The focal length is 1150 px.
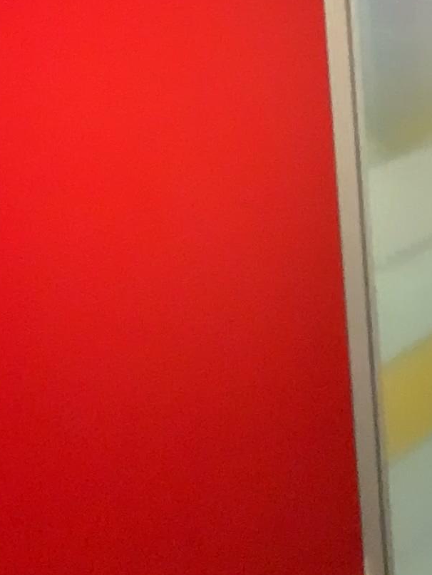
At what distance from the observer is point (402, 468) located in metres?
2.01

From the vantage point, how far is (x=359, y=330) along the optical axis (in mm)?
1702

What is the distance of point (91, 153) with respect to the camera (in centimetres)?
126

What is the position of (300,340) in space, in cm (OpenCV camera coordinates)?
(12, 7, 159)

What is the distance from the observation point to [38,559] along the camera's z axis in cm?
128

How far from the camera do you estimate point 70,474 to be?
4.25 ft

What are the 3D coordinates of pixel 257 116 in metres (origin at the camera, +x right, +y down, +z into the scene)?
(0.05, -0.22, 1.46)

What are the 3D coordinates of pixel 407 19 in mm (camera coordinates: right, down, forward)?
(328, -459, 1925)

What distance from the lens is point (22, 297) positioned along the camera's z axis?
1.21m

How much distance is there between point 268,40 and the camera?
1453 millimetres

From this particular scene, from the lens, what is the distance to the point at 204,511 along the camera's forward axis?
1.48 metres

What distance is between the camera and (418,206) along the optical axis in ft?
6.41
